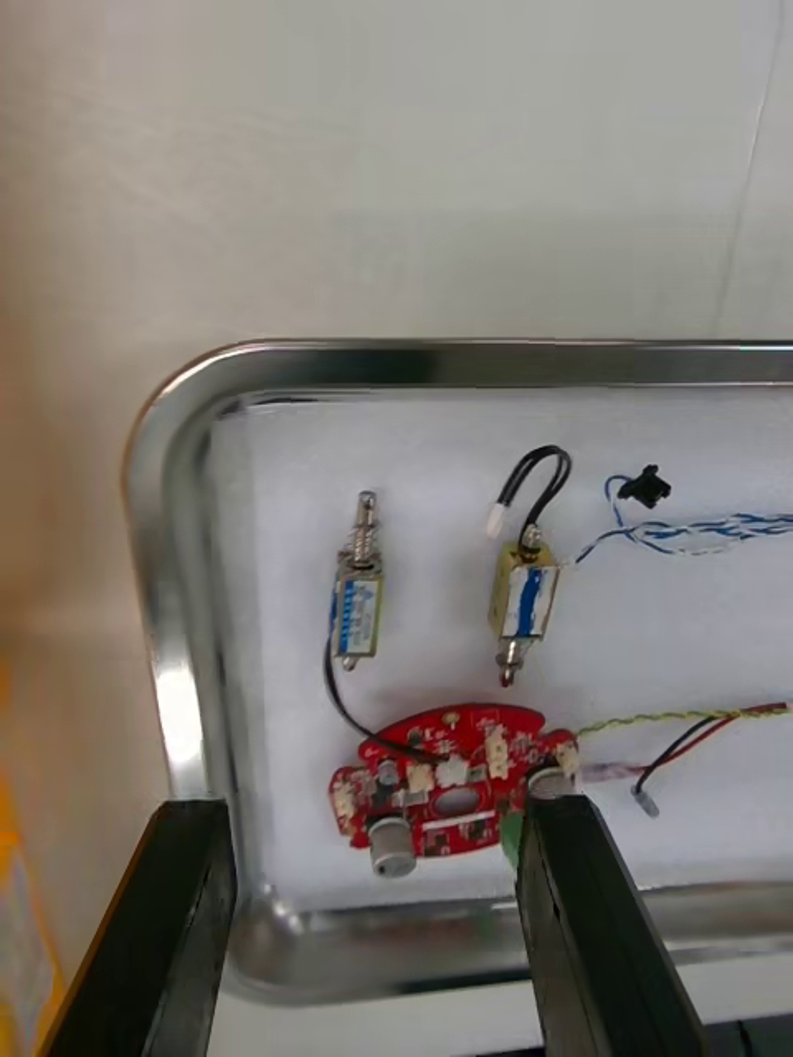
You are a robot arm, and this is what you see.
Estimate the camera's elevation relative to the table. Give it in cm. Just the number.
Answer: 18.8
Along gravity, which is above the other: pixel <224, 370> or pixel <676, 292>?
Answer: pixel <224, 370>
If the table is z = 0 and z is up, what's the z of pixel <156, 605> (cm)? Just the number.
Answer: 2.9
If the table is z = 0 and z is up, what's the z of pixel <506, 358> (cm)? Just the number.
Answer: 2.9
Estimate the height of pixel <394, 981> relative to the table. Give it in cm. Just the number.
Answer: 2.2
